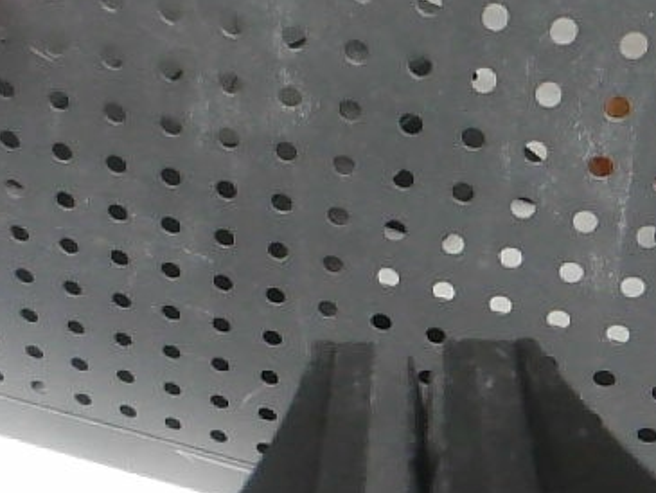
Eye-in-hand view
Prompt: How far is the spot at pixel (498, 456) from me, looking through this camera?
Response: Close to 8.8 cm.

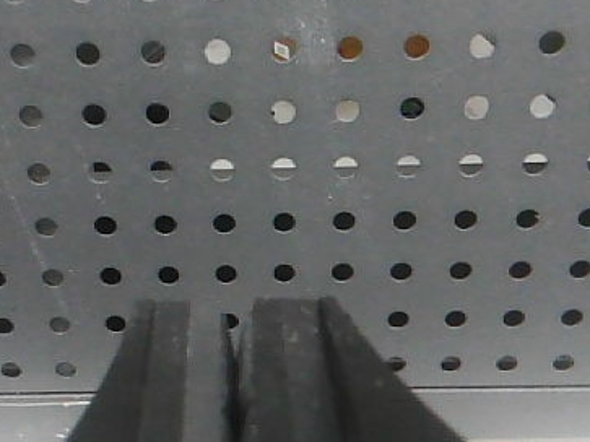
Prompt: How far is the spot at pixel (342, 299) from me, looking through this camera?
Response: Close to 22.3 cm.

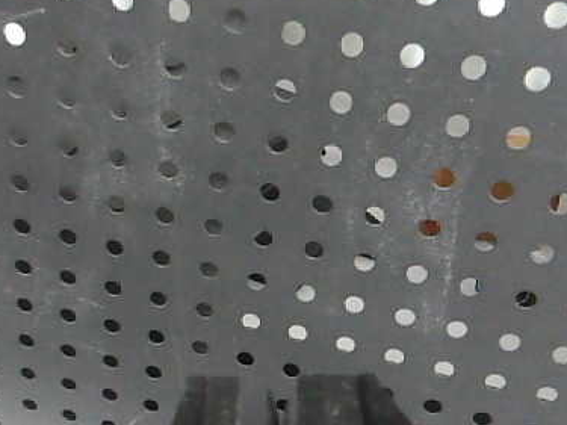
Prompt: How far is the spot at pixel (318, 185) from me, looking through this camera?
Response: Close to 21.6 cm.

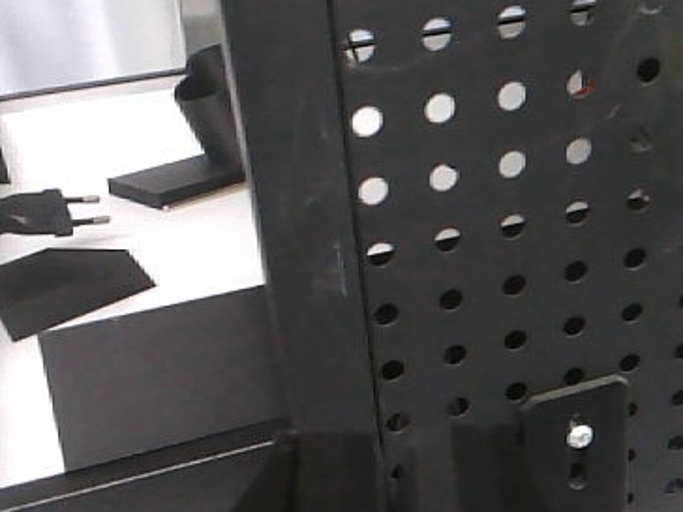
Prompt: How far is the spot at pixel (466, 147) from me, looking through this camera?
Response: Close to 20.4 cm.

